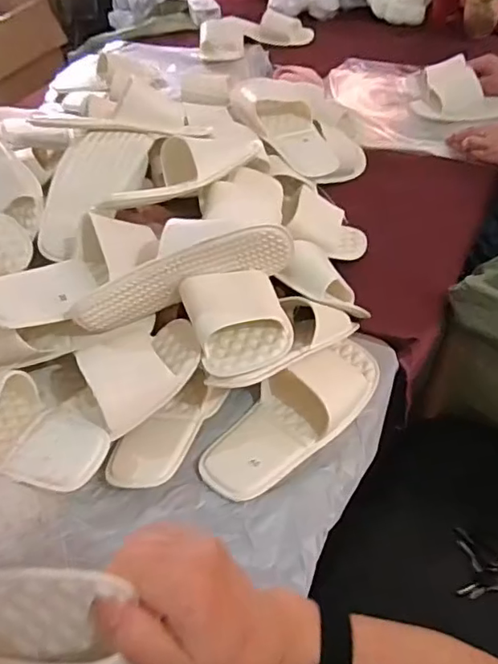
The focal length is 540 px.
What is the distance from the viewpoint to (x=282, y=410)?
1.939 feet

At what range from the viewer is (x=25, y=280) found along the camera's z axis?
59.2 cm

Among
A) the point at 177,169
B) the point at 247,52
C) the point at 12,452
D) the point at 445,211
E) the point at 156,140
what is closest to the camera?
the point at 12,452

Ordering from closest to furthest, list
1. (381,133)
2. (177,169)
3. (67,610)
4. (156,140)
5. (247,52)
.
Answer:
(67,610) → (177,169) → (156,140) → (381,133) → (247,52)

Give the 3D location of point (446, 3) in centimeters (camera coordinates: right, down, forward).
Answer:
(49.5, -79.2, 145.3)

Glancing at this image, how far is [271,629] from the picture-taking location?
0.968ft

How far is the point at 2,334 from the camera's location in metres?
0.587

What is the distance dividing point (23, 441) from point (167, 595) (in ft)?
1.098

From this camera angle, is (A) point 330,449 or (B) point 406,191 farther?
(B) point 406,191

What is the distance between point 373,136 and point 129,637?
96.8cm

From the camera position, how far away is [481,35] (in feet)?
4.686

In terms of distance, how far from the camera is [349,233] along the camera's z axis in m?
0.821

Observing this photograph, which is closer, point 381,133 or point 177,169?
point 177,169

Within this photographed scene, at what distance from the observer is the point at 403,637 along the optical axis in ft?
1.013

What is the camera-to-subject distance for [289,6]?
156.2cm

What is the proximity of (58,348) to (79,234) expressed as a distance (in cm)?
13.1

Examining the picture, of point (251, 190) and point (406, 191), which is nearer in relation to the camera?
point (251, 190)

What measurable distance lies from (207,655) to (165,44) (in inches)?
56.79

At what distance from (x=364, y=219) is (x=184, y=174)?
38.9 cm

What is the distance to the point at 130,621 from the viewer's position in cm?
26.0

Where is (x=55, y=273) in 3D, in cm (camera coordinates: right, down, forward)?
(-20.4, -5.5, 60.9)

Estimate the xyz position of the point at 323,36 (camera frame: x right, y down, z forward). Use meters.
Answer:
(0.192, -0.714, 1.470)

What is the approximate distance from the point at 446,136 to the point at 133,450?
0.823 metres
